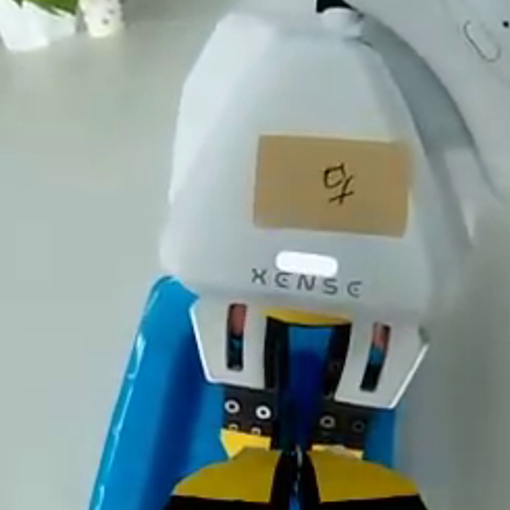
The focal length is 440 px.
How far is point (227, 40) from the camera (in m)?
0.087
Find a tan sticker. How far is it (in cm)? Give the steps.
Location: (317, 184)
Endpoints: (257, 179), (409, 190)
Span in the image = √((409 − 257)² + (190 − 179)²) = 152 px
True span ≈ 2.5 cm
Distance from the camera = focal length × true span / span in the image = 440 × 2.5 / 152 = 7.2 cm
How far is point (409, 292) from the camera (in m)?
0.072
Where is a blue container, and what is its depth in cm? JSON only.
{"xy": [169, 409], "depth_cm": 21.8}
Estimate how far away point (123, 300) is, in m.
0.263
